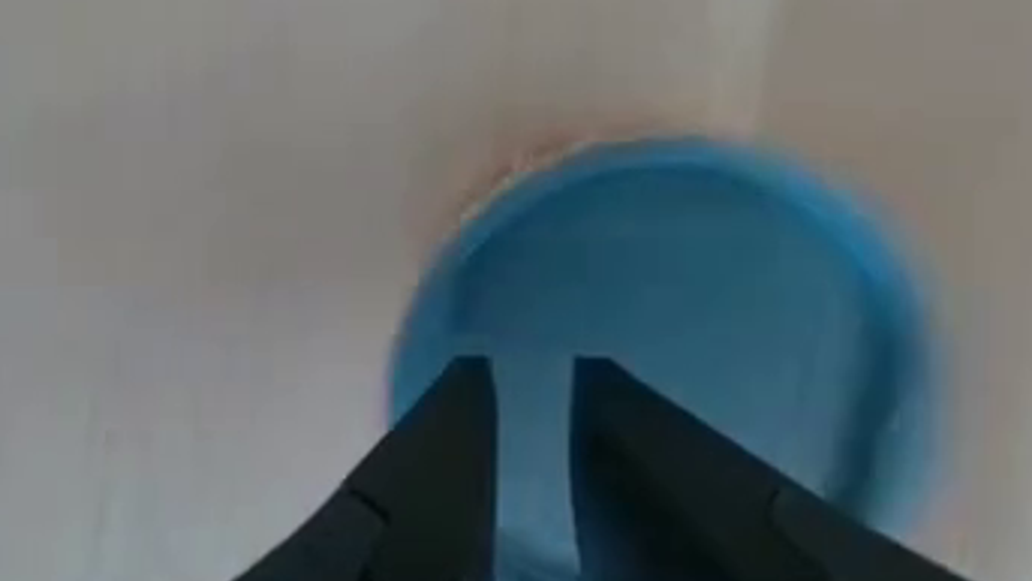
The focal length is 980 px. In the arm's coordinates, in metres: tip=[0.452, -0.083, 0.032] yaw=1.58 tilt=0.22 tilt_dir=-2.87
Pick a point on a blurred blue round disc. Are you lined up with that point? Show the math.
Blurred blue round disc: pixel (687, 359)
Going straight down, the gripper lands at: (529, 339)
Gap right in the image ≈ 0.023 m
Gap up in the image ≈ -0.002 m
Image right, in the arm's axes = (cos(yaw), sin(yaw)) = (cos(1.58), sin(1.58)) = (-0.009, 1.000)
Image up, in the arm's axes = (-sin(yaw), cos(yaw)) = (-1.000, -0.009)
Move = gap right × image right + gap up × image up = 0.023 × (-0.009, 1.000) + (-0.002) × (-1.000, -0.009) = (0.002, 0.023) m
New position = tip + move = (0.452, -0.083) + (0.002, 0.023) = (0.454, -0.060) m
Distance to move = √(0.002² + 0.023²) = 0.023 m
Lined up (within 0.02 m)? 0.023 ≥ 0.02, so no
